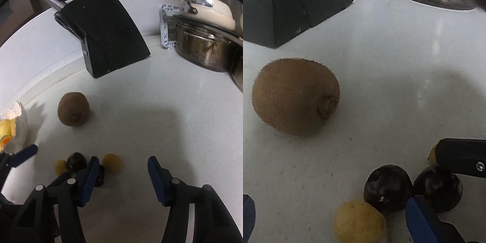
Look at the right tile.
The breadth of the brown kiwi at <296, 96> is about six centimetres.
